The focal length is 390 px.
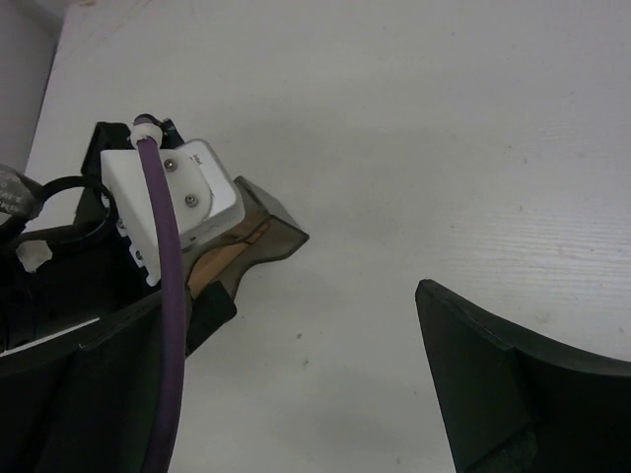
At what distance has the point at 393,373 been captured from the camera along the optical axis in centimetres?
35.4

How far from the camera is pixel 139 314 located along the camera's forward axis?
10.8 cm

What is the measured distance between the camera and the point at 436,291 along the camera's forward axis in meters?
0.127

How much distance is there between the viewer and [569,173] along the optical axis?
0.331 meters

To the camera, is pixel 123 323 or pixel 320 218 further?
pixel 320 218

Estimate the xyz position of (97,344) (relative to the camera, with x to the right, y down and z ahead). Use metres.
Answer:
(-0.050, 0.024, 0.088)

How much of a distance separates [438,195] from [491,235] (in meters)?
0.060

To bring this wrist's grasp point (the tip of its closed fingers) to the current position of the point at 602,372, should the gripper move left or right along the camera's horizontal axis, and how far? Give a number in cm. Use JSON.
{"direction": "right", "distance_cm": 4.7}

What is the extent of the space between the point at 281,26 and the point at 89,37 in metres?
0.371

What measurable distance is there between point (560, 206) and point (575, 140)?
2.38 inches

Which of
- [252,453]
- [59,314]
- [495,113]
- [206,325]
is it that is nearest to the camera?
[59,314]

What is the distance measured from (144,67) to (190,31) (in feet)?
0.293

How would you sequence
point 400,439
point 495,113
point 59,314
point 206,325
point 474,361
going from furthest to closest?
point 495,113, point 400,439, point 206,325, point 59,314, point 474,361

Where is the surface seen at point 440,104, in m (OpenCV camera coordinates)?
(0.122, -0.134, 0.387)

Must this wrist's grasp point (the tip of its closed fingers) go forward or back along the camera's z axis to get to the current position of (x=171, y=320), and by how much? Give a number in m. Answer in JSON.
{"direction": "back", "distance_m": 0.023}

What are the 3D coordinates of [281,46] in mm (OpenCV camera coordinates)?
(-44, -238, 479)

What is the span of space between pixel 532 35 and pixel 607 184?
0.159 meters

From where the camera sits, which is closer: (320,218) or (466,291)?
(466,291)

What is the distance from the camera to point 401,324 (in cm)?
36.0

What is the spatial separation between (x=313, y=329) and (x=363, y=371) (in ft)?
0.210

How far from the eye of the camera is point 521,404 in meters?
0.072

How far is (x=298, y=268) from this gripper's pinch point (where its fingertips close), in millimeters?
262

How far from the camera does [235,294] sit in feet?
1.420

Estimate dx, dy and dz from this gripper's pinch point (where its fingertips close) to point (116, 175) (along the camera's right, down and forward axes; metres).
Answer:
(-0.084, -0.048, 0.024)

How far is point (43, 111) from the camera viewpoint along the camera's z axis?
64.4cm

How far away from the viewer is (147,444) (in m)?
0.110
